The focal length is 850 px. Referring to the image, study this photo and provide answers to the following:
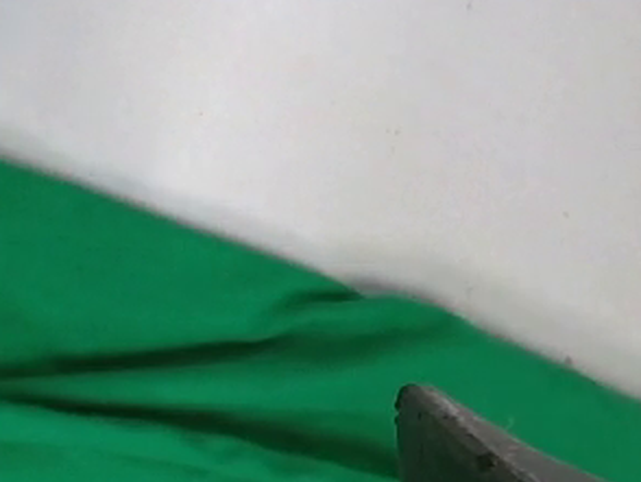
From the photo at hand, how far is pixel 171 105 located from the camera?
0.265m

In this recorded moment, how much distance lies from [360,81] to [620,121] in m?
0.127

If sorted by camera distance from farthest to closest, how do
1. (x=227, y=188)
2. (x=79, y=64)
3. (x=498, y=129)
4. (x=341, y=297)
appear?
(x=498, y=129) > (x=341, y=297) > (x=227, y=188) > (x=79, y=64)

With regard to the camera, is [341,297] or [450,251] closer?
[341,297]

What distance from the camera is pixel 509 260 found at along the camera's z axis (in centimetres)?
35.6

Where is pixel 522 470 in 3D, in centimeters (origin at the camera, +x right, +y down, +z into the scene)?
(2.4, 2.8, 10.6)

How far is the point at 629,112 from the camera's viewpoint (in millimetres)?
373

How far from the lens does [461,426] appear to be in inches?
4.84

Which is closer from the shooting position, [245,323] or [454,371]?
[245,323]

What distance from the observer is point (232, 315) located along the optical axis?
287mm

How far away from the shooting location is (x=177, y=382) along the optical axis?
0.282 metres

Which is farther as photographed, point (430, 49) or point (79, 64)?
point (430, 49)

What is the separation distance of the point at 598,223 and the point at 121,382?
0.705 ft

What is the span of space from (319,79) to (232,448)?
13.0 cm

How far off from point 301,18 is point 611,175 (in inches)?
6.35

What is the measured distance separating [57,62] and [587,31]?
0.682ft

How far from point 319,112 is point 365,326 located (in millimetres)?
79

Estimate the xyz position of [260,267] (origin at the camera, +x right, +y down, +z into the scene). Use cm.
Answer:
(-2.1, 0.9, 28.8)

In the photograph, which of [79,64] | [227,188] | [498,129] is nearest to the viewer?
[79,64]

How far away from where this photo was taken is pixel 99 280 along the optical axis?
0.858 feet

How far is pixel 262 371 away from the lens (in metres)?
0.299

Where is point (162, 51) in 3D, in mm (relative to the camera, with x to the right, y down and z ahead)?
(-49, -58, 260)

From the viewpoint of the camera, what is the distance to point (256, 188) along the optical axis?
0.288 metres
